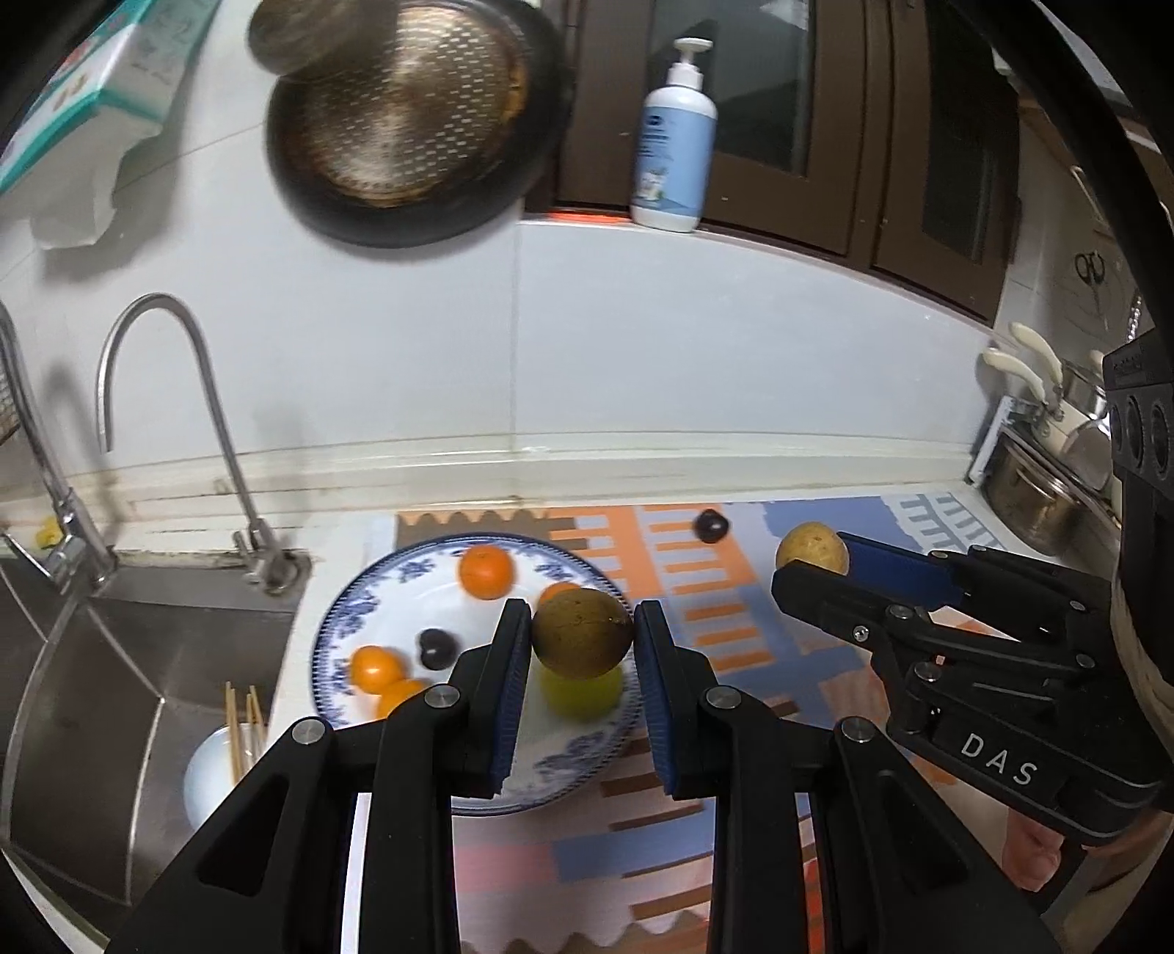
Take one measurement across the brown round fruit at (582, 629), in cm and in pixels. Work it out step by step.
Physical span ~ 2.4 cm
Opposite edges: (582, 588), (582, 679)
Apparent span = 679 - 588 = 91 px
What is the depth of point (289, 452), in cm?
35.3
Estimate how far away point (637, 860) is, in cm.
17.4
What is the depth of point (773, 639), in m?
0.30
